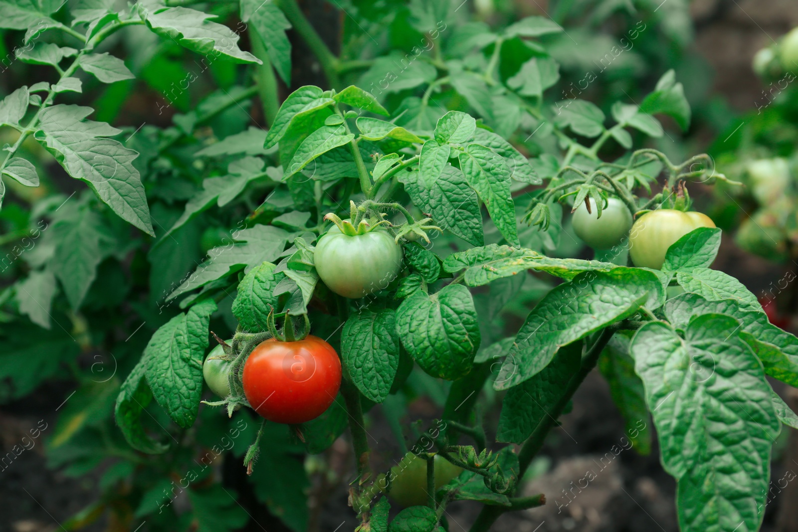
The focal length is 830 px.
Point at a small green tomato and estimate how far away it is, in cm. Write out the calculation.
Position in the image: (357, 262)
Edges: (314, 262), (401, 261)
Apparent span = √((401 − 314)² + (262 − 261)²) = 87 px
True span ≈ 5.3 cm
Depth = focal length × true span ÷ apparent span = 830 × 5.3 ÷ 87 = 50.6 cm
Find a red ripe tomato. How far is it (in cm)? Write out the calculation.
Position in the image: (292, 379)
Edges: (244, 391), (340, 368)
Apparent span = √((340 − 244)² + (391 − 368)²) = 99 px
True span ≈ 6.2 cm
Depth = focal length × true span ÷ apparent span = 830 × 6.2 ÷ 99 = 52.0 cm
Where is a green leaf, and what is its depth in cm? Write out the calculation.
Position in the image: (513, 263)
Edges: (445, 263), (617, 266)
Apparent span = √((617 − 445)² + (266 − 263)²) = 172 px
True span ≈ 10.7 cm
Depth = focal length × true span ÷ apparent span = 830 × 10.7 ÷ 172 = 51.6 cm
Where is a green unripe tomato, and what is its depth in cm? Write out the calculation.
Position in the image: (661, 235)
Edges: (629, 255), (700, 212)
Apparent span = √((700 − 629)² + (255 − 212)²) = 83 px
True span ≈ 5.8 cm
Depth = focal length × true span ÷ apparent span = 830 × 5.8 ÷ 83 = 58.0 cm
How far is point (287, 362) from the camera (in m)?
0.509
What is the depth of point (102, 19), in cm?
61.2
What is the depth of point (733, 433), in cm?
43.6
